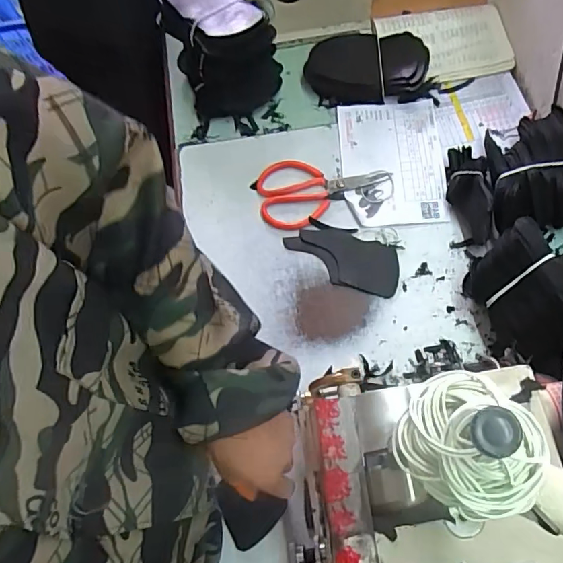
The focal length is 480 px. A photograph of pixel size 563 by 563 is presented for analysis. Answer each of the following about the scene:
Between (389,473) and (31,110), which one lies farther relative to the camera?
(389,473)

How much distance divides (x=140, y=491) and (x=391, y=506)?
201 millimetres

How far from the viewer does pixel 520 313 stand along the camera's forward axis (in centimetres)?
51.0

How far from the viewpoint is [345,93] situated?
738 millimetres

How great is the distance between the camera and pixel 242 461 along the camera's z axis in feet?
1.459

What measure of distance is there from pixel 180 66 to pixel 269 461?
0.628 metres

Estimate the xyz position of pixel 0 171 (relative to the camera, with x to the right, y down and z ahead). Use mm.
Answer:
(-138, -53, 273)

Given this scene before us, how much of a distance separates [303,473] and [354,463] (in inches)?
5.84

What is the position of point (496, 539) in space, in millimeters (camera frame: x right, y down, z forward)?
(181, 217, 363)

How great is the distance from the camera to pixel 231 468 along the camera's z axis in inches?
17.51

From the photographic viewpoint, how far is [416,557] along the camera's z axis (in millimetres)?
369

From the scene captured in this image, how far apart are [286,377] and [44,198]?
0.776 ft

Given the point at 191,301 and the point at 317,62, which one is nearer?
the point at 191,301

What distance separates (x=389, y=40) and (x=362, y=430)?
596 mm

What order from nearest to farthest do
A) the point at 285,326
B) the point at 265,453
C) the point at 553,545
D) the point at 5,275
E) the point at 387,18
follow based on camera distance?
the point at 5,275 → the point at 553,545 → the point at 265,453 → the point at 285,326 → the point at 387,18

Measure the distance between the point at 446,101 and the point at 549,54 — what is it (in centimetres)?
15.1

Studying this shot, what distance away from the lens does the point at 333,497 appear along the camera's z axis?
0.406m

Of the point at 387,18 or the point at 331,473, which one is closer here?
the point at 331,473

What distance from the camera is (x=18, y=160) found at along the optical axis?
0.287m

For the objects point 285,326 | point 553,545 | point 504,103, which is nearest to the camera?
point 553,545

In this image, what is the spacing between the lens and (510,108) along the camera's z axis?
700 mm

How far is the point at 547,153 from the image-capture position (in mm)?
588

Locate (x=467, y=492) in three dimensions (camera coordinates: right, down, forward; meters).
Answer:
(0.090, 0.102, 0.212)
